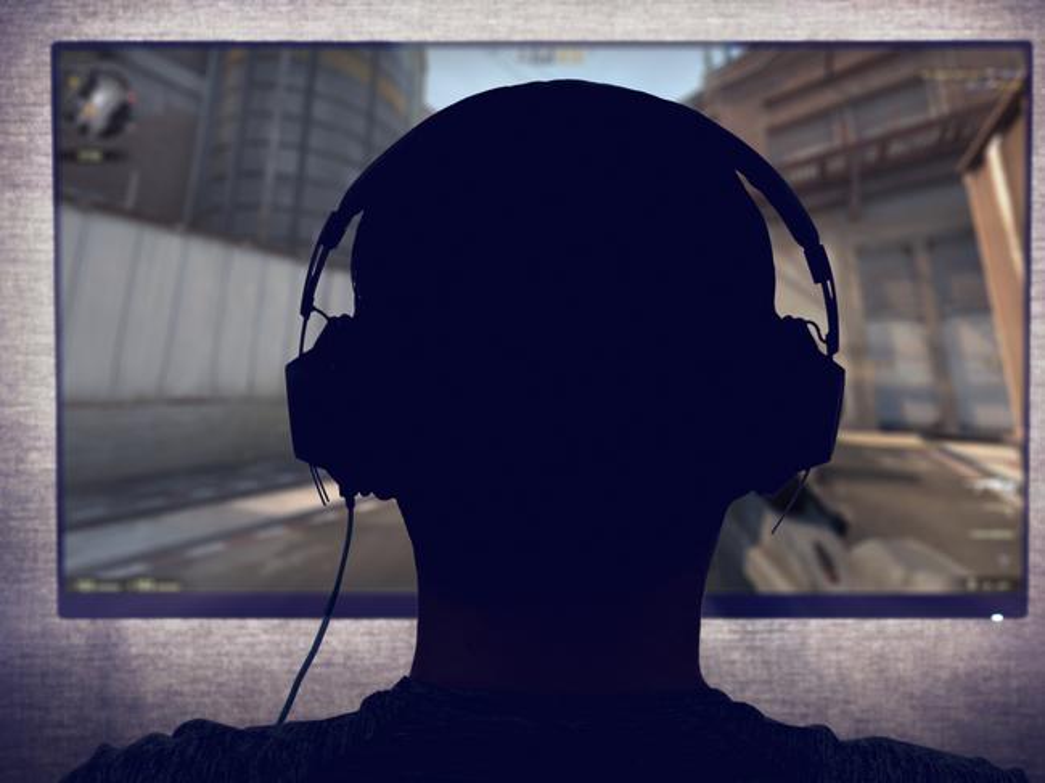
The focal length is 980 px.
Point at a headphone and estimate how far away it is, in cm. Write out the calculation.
Position in the image: (341, 346)
Edge pixels: (288, 375), (838, 327)
Apparent span = √((838 - 288)² + (375 - 327)²) = 552 px
Real span ≈ 20.5 cm
Depth = focal length · real span / apparent span = 980 · 20.5 / 552 = 36.4 cm
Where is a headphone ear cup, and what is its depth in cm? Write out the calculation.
Position in the image: (796, 407)
Edge pixels: (775, 492), (804, 322)
Apparent span = √((804 - 775)² + (492 - 322)²) = 172 px
Real span ≈ 6.0 cm
Depth = focal length · real span / apparent span = 980 · 6.0 / 172 = 34.2 cm
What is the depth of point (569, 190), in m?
0.302
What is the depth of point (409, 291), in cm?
30.1
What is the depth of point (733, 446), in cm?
31.0
